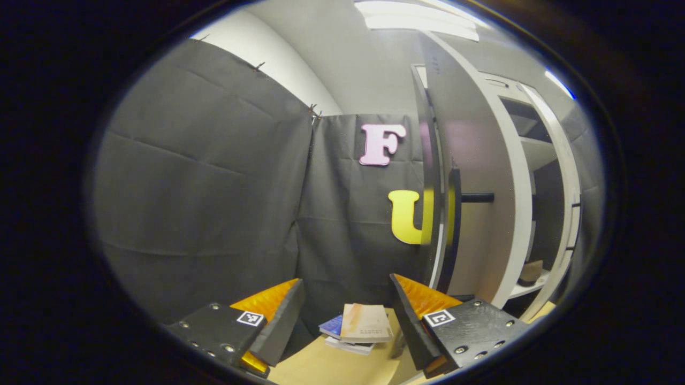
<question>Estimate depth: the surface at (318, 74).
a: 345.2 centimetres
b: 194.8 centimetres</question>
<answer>b</answer>
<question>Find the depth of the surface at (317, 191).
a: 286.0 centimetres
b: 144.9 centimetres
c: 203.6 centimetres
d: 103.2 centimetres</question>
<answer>d</answer>
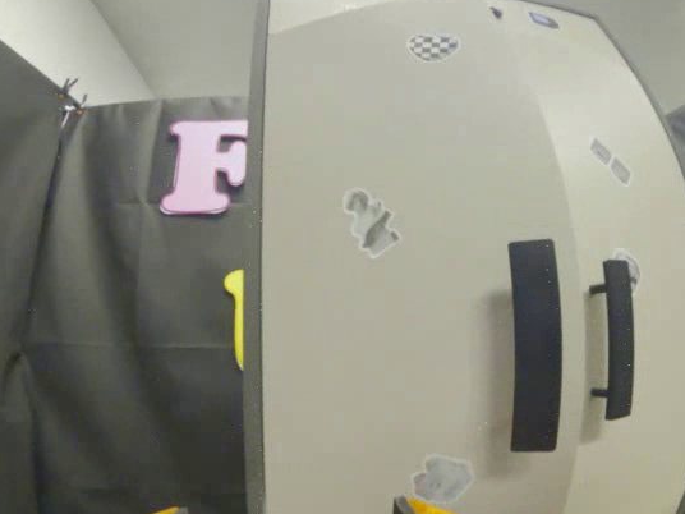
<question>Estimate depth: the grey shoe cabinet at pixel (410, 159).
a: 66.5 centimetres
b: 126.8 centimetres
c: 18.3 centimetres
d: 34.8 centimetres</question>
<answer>d</answer>
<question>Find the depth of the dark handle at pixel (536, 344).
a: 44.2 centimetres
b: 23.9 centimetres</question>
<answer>b</answer>
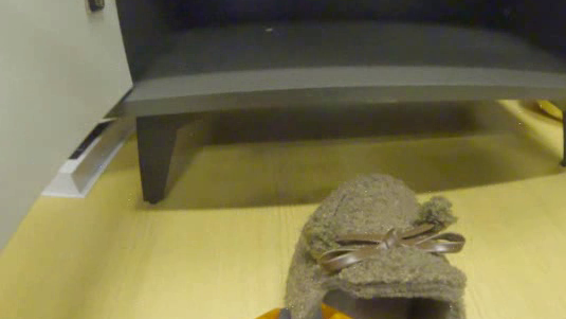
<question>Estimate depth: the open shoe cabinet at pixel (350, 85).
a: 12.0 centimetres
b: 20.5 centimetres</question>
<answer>b</answer>
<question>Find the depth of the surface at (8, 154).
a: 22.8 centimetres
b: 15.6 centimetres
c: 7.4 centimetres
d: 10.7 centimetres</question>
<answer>d</answer>
